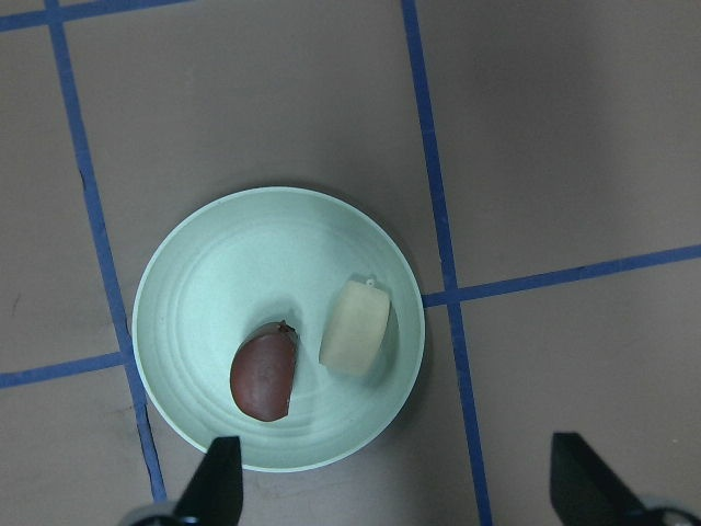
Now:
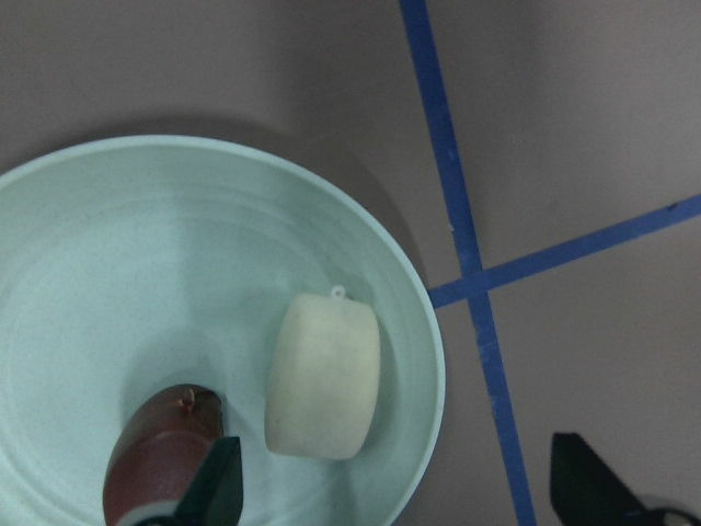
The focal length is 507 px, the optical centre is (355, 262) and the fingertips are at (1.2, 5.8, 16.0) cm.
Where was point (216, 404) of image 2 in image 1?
[295, 335]
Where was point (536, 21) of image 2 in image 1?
[499, 150]
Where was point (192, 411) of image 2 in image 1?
[284, 331]
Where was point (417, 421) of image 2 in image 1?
[406, 367]
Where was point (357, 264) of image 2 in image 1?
[383, 271]
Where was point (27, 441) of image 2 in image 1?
[191, 342]
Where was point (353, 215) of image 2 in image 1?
[384, 241]
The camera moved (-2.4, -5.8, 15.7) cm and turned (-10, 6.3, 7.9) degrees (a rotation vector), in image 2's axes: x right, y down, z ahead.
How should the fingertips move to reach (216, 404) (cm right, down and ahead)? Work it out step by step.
Same point in image 1: (295, 335)
Lens distortion: small
With the camera's turn undone = (295, 335) rotated by (10, -6.3, -7.9) degrees = (243, 258)
Parallax in y = 258 - 404 = -146 px
Pixels from centre = 258 - 262 = -4 px
Depth = (focal length * move down - pixels from centre * move ahead) / parallax = (507 * (-5.8) - (-4) * 15.7) / (-146) = (-2940.6 - (-62.8)) / (-146) = -2877.8 / (-146) = 19.7 cm
Right of the camera = (x - centre x) * depth / focal length = (216 - 355) * 19.7 / 507 = -5.4 cm
Down from the camera = (y - centre y) * depth / focal length = (404 - 262) * 19.7 / 507 = 5.5 cm
Offset = (right, down, depth) - fingertips = (-5.4, 5.5, 19.7) - (1.2, 5.8, 16.0) = (-6.6, -0.3, 3.7) cm
Would closing now pinch that exact spot? no
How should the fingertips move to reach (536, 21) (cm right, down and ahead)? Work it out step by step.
Same point in image 1: (499, 150)
Lens distortion: small
With the camera's turn undone = (499, 150) rotated by (10, -6.3, -7.9) degrees = (424, 41)
Parallax in x = 424 - 536 = -112 px
Pixels from centre = 424 - 355 = 69 px
Depth = (focal length * move right - pixels from centre * move ahead) / parallax = (507 * (-2.4) - 69 * 15.7) / (-112) = (-1216.8 - 1083.3) / (-112) = -2300.1 / (-112) = 20.5 cm
Right of the camera = (x - centre x) * depth / focal length = (536 - 355) * 20.5 / 507 = 7.3 cm
Down from the camera = (y - centre y) * depth / focal length = (21 - 262) * 20.5 / 507 = -9.7 cm
Offset = (right, down, depth) - fingertips = (7.3, -9.7, 20.5) - (1.2, 5.8, 16.0) = (6.1, -15.5, 4.5) cm
Would closing now pinch that exact spot? no
